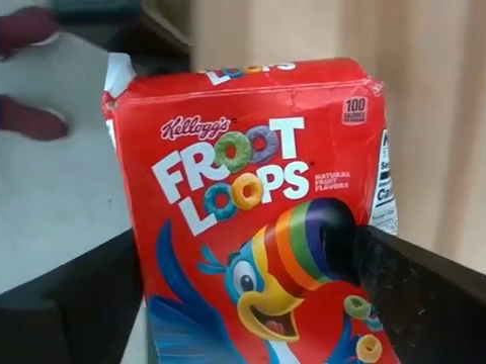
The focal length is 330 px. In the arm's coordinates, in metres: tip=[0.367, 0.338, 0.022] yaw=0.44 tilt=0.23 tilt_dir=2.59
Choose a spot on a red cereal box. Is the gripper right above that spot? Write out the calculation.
Red cereal box: pixel (266, 201)
Going straight down, the gripper lands at: (257, 240)
Offset right in the image ≈ 0.003 m
Offset up in the image ≈ 0.018 m
Image right, in the arm's axes = (cos(yaw), sin(yaw)) = (cos(0.44), sin(0.44)) = (0.905, 0.426)
Image up, in the arm's axes = (-sin(yaw), cos(yaw)) = (-0.426, 0.905)
Move = offset right · image right + offset up · image up = 0.003 · (0.905, 0.426) + 0.018 · (-0.426, 0.905) = (-0.005, 0.018) m
New position = tip + move = (0.367, 0.338) + (-0.005, 0.018) = (0.362, 0.356) m
Distance to move = √((-0.005)² + 0.018²) = 0.019 m
Lined up (within 0.02 m)? 0.019 < 0.02, so yes
